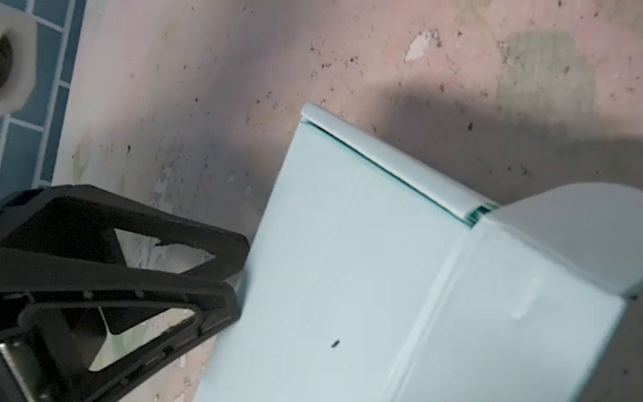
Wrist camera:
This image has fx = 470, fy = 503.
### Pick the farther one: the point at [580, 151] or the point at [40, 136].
The point at [40, 136] is deeper.

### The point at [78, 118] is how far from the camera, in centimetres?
Roughly 61.0 cm from the viewpoint.

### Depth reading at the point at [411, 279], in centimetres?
11.6 cm.

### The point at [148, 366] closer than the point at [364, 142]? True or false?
false

